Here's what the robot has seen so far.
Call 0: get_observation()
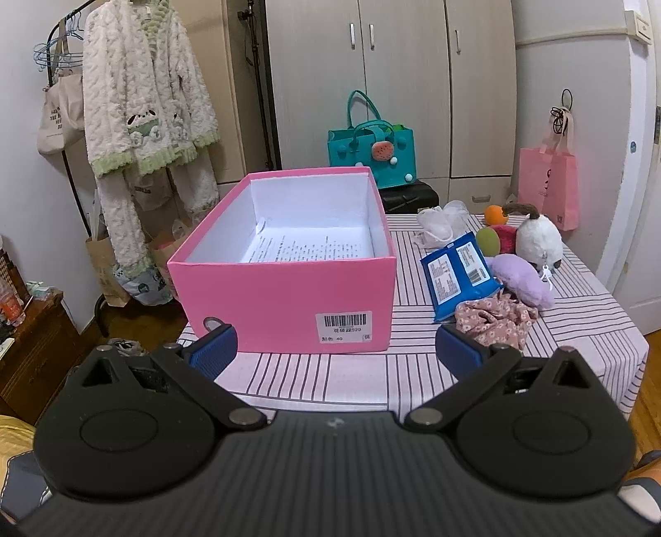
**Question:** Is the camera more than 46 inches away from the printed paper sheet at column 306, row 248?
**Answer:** no

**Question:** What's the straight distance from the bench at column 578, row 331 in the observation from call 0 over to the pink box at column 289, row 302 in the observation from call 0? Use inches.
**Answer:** 13.3 inches

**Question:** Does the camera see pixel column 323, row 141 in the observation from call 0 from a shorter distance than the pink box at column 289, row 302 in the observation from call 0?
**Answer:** no

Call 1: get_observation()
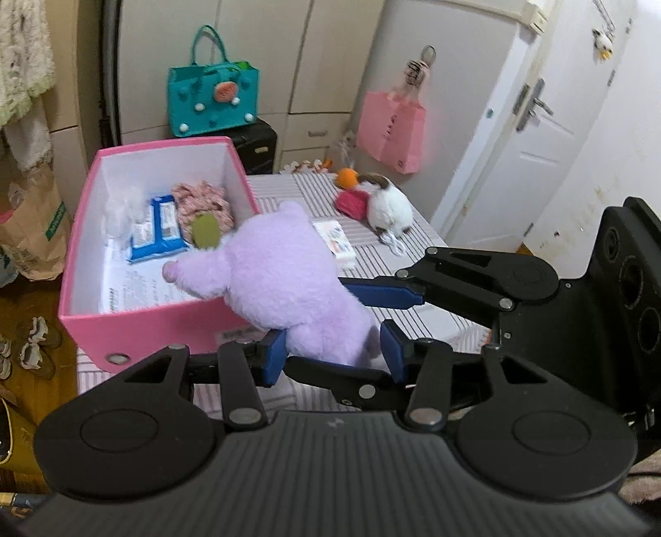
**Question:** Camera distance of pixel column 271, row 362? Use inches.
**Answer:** 4.4 inches

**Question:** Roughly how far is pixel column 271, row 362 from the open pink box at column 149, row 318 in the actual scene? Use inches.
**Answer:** 6.0 inches

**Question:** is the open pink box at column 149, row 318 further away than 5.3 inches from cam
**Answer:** yes

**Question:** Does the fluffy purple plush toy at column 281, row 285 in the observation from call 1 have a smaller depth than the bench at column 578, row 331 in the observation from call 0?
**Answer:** yes

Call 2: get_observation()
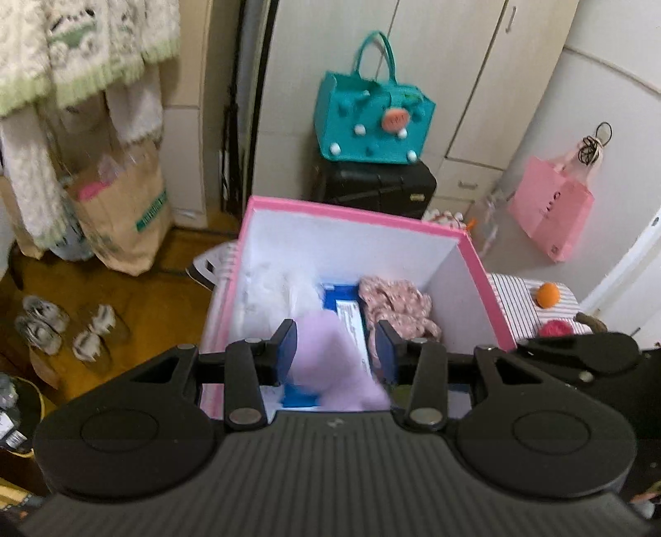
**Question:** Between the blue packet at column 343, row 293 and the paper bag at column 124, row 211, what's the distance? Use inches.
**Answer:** 28.8 inches

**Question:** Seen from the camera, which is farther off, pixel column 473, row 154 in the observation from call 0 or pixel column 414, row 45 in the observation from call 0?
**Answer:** pixel column 473, row 154 in the observation from call 0

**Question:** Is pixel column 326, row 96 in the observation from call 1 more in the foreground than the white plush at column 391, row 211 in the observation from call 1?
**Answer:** no

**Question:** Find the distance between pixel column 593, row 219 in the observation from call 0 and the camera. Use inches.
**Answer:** 29.4 inches

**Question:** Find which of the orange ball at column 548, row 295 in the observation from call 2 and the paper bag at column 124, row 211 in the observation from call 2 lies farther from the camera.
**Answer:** the paper bag

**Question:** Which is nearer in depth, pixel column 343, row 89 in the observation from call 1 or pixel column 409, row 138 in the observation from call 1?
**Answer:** pixel column 409, row 138 in the observation from call 1

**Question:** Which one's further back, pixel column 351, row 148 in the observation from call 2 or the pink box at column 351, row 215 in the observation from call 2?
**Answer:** pixel column 351, row 148 in the observation from call 2

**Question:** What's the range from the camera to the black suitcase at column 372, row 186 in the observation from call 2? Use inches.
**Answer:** 32.4 inches

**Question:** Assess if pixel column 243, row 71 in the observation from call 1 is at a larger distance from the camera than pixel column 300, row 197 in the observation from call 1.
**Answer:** yes

